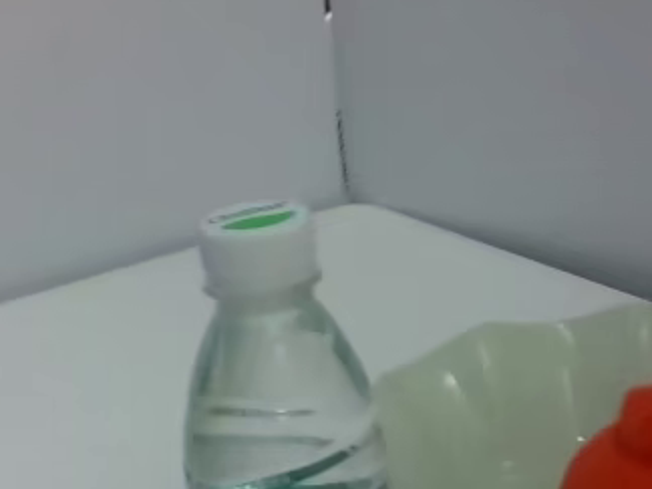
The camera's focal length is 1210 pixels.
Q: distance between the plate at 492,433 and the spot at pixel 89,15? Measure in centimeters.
42.7cm
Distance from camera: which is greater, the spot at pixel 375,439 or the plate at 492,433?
The plate at 492,433
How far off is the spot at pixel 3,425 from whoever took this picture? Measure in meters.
0.631m
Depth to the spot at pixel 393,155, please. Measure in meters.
0.882m
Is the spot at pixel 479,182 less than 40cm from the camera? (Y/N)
N
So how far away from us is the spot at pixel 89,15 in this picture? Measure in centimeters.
80.1cm
